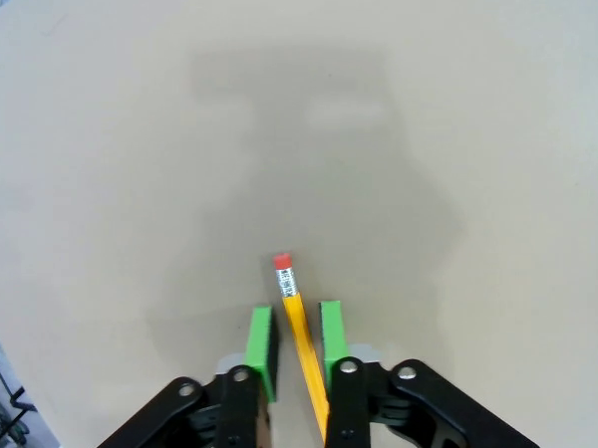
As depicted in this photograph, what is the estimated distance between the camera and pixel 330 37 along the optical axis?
0.131 m

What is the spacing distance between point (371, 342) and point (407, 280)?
0.115 feet

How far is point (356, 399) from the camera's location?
0.092 metres

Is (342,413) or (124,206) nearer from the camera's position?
(342,413)

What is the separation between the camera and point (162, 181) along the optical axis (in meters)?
0.148

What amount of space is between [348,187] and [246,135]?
0.152ft

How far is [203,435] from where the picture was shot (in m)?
0.097

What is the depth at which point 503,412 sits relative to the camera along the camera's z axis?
173 mm

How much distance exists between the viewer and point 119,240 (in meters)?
0.155

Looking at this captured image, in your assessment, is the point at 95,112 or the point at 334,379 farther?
the point at 95,112

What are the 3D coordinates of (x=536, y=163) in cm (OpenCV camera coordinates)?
(10.8, -2.8, 13.9)

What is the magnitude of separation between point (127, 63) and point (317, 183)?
10.0cm

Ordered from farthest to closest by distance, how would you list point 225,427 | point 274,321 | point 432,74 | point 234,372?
1. point 274,321
2. point 432,74
3. point 234,372
4. point 225,427

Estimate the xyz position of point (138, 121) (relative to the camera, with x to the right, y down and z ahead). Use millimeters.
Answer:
(-70, -44, 142)

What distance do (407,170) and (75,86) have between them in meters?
0.155

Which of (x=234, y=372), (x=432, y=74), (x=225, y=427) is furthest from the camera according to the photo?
(x=432, y=74)

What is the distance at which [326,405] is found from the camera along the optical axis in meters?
0.166

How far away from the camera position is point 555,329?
15.8 centimetres

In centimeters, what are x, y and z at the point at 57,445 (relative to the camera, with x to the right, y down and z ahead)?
(-137.9, 126.3, 144.4)

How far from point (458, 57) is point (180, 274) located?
0.507 feet

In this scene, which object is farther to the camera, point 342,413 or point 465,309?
point 465,309

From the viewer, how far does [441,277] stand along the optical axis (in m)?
0.153

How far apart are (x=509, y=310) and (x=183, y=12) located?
20.5 centimetres
